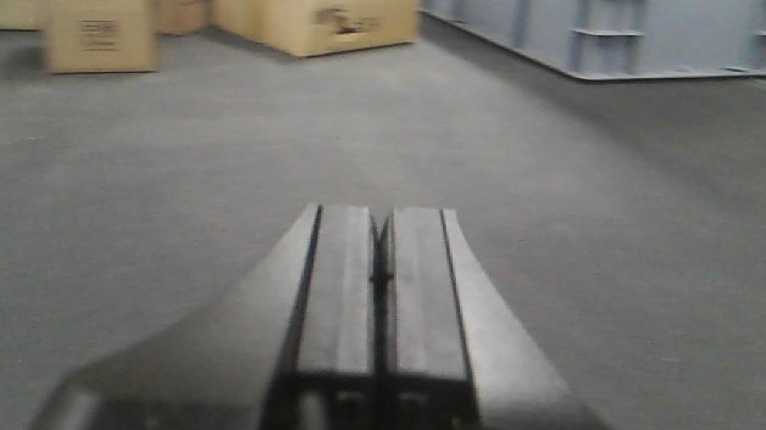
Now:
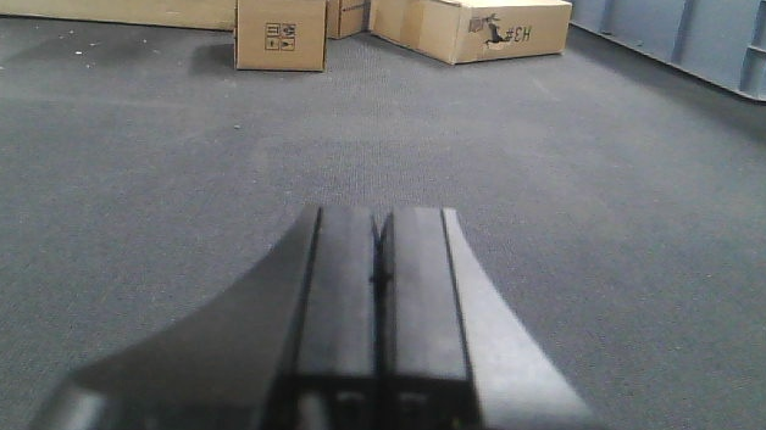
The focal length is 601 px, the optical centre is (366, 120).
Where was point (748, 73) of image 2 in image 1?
[577, 55]
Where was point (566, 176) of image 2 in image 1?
[397, 167]
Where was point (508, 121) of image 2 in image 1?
[347, 114]
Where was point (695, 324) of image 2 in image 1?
hidden
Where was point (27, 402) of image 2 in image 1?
out of view
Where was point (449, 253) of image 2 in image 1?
on the gripper
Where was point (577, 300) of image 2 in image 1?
hidden
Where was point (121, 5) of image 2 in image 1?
out of view
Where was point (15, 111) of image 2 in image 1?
out of view
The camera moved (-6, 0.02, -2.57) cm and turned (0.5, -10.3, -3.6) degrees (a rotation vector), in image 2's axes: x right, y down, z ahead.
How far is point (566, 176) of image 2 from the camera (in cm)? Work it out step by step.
Match in image 1: (397, 167)
Lens distortion: small
With the camera's turn undone = (397, 167) rotated by (-0.5, 10.3, 3.6) degrees = (504, 179)
Disparity in x = 504 - 566 = -62 px
Pixels from centre = 504 - 366 = 138 px
Depth = (focal length * move right - pixels from centre * move ahead) / disparity = (601 * (-6) - 138 * (-2.57)) / (-62) = (-3606 - (-354.66)) / (-62) = -3251.34 / (-62) = 52.4 cm
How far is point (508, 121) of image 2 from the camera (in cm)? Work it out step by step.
Match in image 1: (347, 114)
Lens distortion: small
With the camera's turn undone = (347, 114) rotated by (-0.5, 10.3, 3.6) degrees = (456, 121)
Disparity in x = 456 - 508 = -52 px
Pixels from centre = 456 - 366 = 90 px
Depth = (focal length * move right - pixels from centre * move ahead) / disparity = (601 * (-6) - 90 * (-2.57)) / (-52) = (-3606 - (-231.3)) / (-52) = -3374.7 / (-52) = 64.9 cm
